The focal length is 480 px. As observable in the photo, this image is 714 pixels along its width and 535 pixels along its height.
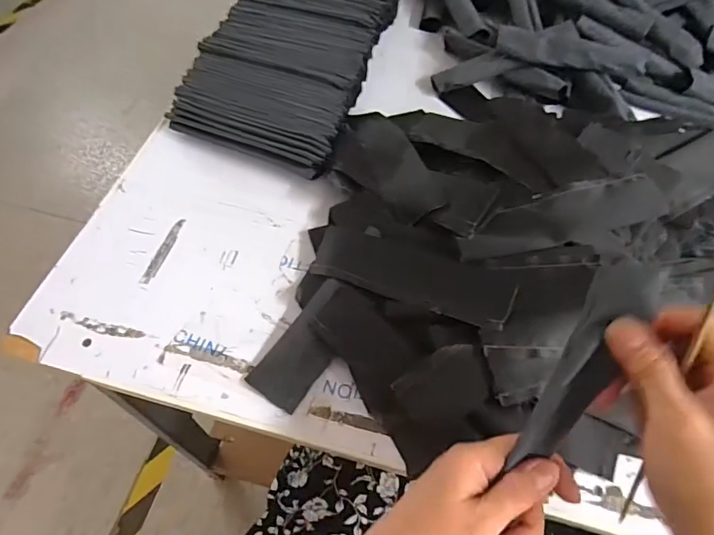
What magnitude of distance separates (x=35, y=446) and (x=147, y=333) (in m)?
0.937

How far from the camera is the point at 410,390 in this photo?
15.08 inches

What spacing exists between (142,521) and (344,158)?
951 mm

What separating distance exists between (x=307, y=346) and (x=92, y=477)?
0.938 meters

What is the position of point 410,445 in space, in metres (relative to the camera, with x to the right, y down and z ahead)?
(0.044, 0.145, 0.388)

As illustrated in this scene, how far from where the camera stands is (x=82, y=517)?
1.030 meters

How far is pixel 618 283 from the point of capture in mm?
280

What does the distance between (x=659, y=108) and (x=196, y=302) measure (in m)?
0.655

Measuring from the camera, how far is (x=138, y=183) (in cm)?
51.8

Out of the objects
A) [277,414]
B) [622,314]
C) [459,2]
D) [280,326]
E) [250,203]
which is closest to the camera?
[622,314]

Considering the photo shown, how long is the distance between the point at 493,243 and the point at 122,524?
3.399ft

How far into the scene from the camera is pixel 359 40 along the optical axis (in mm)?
610

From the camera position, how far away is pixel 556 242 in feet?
1.406

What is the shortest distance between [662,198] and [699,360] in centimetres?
23.7

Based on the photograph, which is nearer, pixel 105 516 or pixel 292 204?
pixel 292 204

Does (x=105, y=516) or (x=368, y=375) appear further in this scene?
(x=105, y=516)

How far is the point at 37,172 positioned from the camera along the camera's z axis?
197.9 cm

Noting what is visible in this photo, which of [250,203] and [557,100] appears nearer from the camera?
[250,203]

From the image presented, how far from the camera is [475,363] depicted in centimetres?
38.3

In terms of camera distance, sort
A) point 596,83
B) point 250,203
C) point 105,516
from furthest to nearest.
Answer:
1. point 105,516
2. point 596,83
3. point 250,203

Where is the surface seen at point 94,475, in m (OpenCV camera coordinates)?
(-0.583, 0.464, 1.074)

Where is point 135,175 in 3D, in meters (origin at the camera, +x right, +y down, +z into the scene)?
(-0.241, -0.101, 0.524)

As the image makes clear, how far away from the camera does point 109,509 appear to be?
103.9 centimetres
